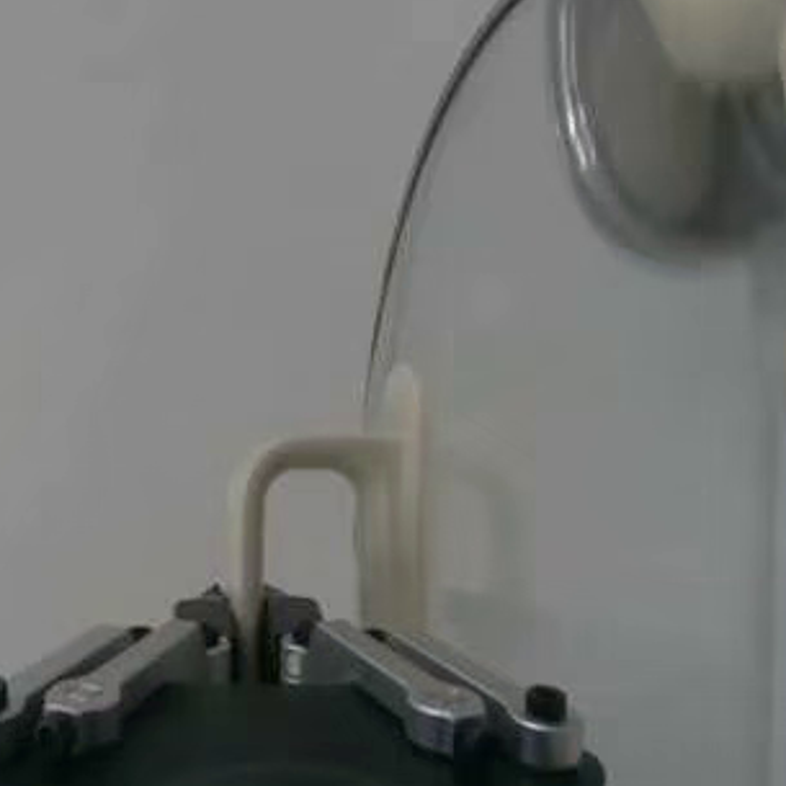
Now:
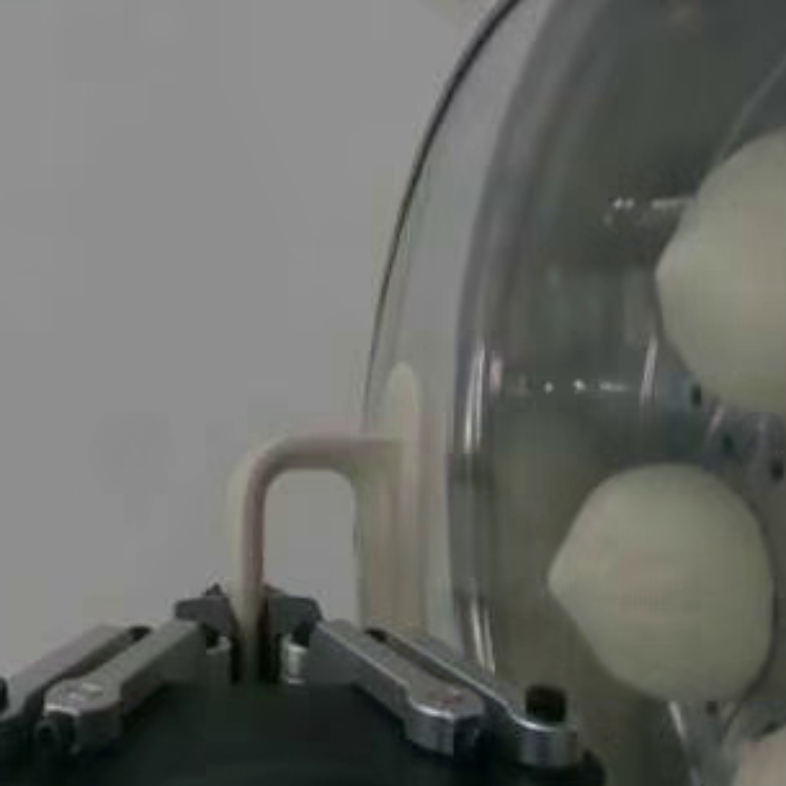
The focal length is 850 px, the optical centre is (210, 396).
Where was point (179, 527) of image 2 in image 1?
[272, 144]
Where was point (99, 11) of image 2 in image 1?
out of view
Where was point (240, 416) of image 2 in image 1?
[333, 43]
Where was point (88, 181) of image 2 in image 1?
out of view
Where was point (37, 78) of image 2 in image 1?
out of view
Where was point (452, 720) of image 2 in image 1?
on the gripper
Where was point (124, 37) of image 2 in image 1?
out of view
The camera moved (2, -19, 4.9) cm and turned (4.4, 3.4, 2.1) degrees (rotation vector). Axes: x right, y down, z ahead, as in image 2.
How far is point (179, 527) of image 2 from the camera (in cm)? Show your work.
Same point in image 1: (272, 144)
Lens distortion: small
Corrected for the turn = (272, 144) rotated by (-4.4, -3.4, -2.1) degrees = (213, 213)
Disparity in y = 213 - 527 = -314 px
Pixels from centre = 213 - 396 = -183 px
Depth = (focal length * move down - pixels from centre * move ahead) / disparity = (850 * (-19) - (-183) * 4.9) / (-314) = (-16150 - (-896.7)) / (-314) = -15253.3 / (-314) = 48.6 cm
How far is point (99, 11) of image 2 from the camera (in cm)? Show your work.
Same point in image 1: out of view, so can't triangulate
Depth by eye: about 50.5 cm
